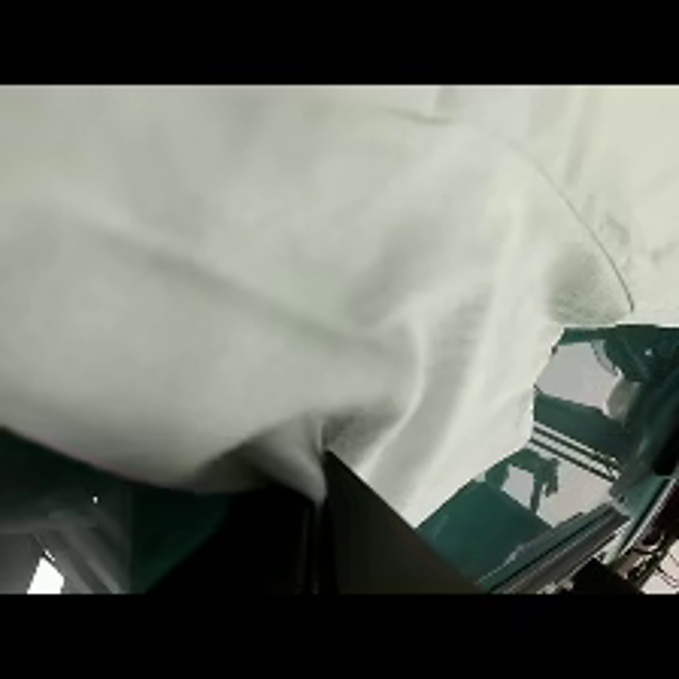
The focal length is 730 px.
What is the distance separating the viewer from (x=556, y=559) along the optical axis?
1.867 ft

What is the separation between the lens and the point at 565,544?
592mm

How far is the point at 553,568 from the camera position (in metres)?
0.556

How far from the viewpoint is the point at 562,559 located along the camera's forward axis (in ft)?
1.884
